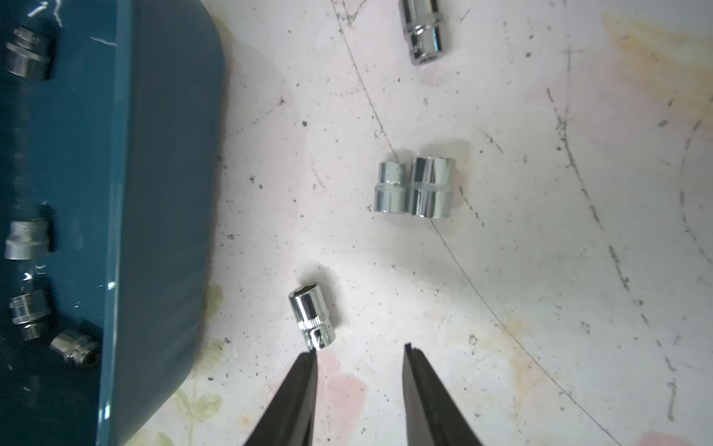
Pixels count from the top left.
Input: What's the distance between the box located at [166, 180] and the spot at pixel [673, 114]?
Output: 214 mm.
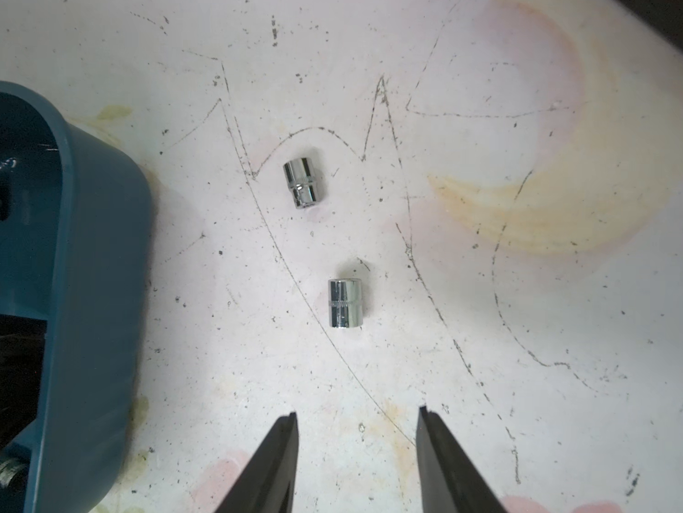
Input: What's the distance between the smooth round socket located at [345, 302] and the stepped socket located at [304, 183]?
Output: 69 mm.
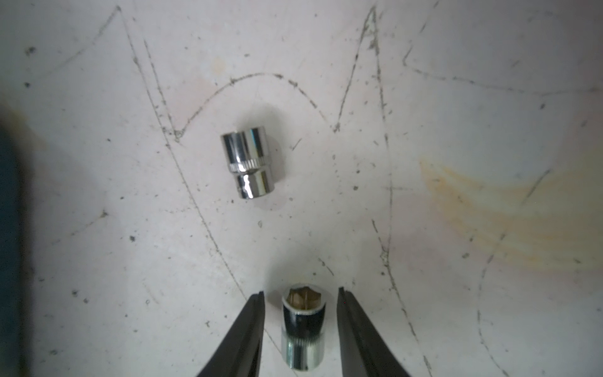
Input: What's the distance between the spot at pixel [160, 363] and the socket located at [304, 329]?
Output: 85 mm.
